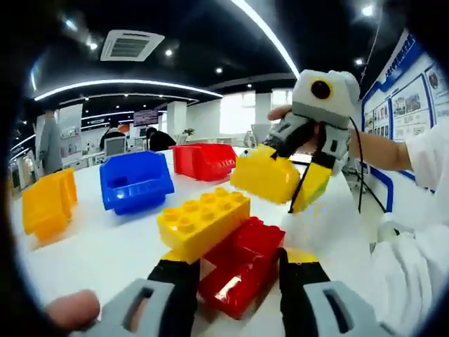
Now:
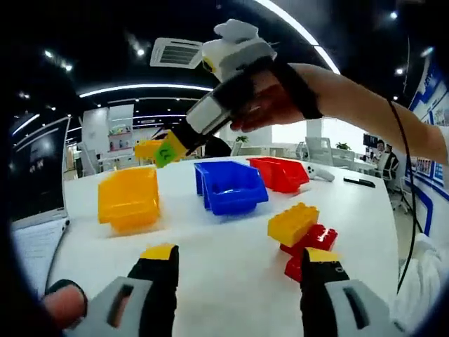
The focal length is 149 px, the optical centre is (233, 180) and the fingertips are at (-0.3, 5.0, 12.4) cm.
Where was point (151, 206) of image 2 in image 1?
[58, 211]
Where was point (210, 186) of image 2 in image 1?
[108, 181]
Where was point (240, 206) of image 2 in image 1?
[142, 200]
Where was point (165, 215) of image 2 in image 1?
[77, 219]
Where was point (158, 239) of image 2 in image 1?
[65, 246]
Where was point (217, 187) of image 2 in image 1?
[126, 182]
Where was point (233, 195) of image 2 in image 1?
[132, 189]
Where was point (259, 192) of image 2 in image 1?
[163, 182]
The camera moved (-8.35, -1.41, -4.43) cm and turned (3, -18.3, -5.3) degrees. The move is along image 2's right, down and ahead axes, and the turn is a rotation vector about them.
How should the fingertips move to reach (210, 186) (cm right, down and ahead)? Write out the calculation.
Same point in image 1: (108, 181)
Lens distortion: too large to triangulate
Depth: about 24.7 cm
Right of the camera: about -4.0 cm
Down from the camera: about 1.0 cm
Offset = (right, down, depth) - fingertips = (-4.0, 1.0, 24.7) - (-0.3, 5.0, 12.4) = (-3.7, -4.0, 12.3) cm
Would the fingertips close on that exact spot? no
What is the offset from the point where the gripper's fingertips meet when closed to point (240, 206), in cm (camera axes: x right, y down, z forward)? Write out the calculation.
Same point in image 1: (142, 200)
Lens distortion: too large to triangulate
Depth: about 25.7 cm
Right of the camera = (x - centre x) * depth / focal length = (240 - 233) * 25.7 / 149 = 1.2 cm
Down from the camera = (y - centre y) * depth / focal length = (206 - 180) * 25.7 / 149 = 4.5 cm
Offset = (right, down, depth) - fingertips = (1.2, 4.5, 25.7) - (-0.3, 5.0, 12.4) = (1.5, -0.5, 13.3) cm
Would the fingertips close on that exact spot? no
